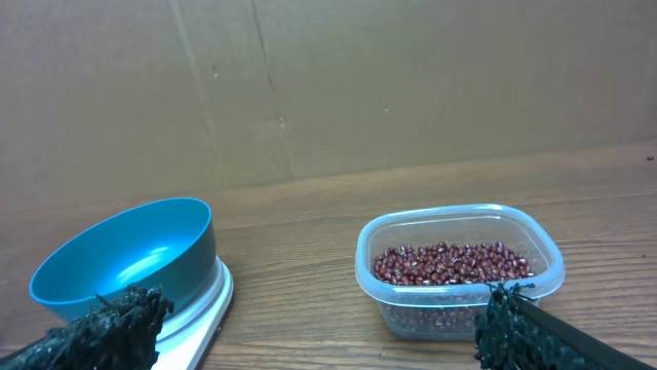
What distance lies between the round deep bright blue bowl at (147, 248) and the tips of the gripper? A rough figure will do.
39 centimeters
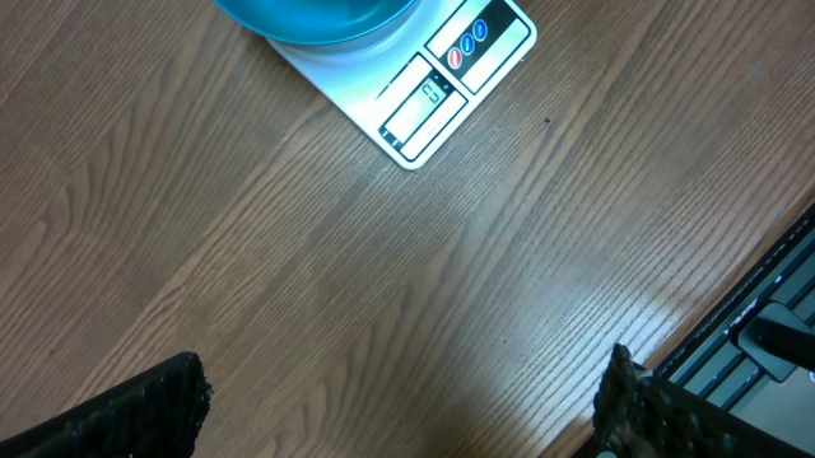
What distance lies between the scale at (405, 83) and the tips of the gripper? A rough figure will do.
27 centimeters
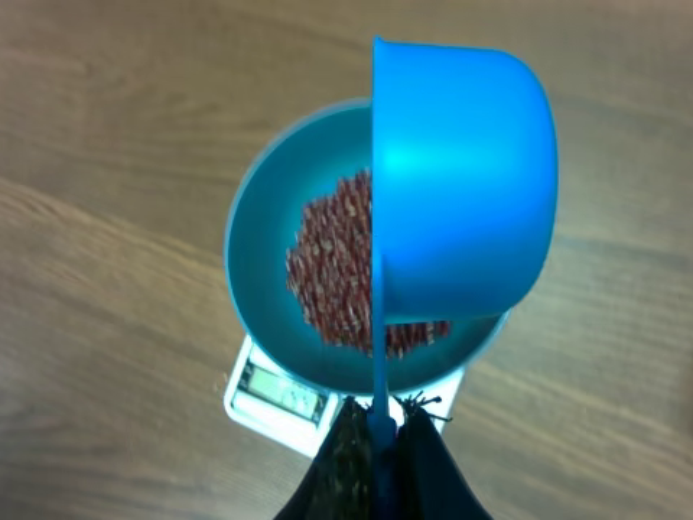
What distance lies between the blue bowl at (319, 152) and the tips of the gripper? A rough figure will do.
24 centimeters
